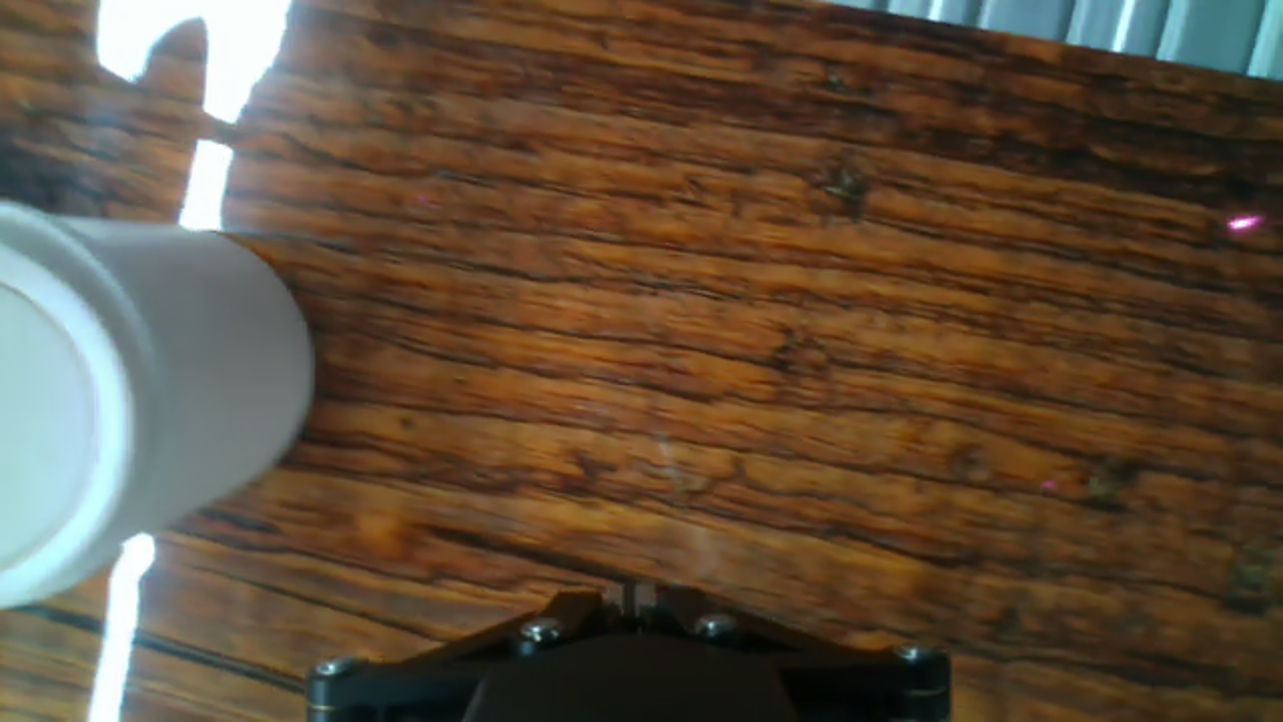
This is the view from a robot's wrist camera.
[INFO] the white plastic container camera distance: 28.9 centimetres
